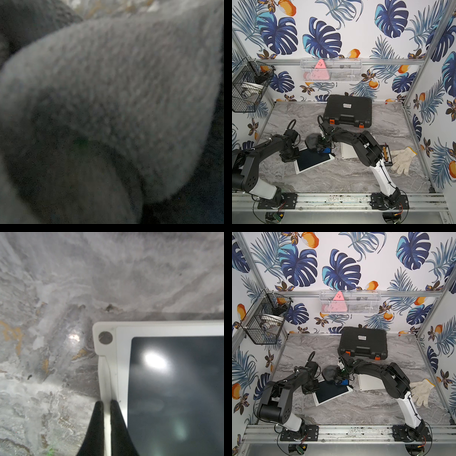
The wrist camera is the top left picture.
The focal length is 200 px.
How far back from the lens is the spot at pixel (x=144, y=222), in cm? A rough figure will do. Maybe 8cm.
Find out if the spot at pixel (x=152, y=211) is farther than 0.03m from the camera yes
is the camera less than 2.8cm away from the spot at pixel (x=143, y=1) no
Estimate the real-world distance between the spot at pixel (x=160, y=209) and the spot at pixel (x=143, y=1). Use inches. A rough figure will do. That's roughly 3in.
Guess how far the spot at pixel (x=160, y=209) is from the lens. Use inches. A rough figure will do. Roughly 3in from the viewpoint.
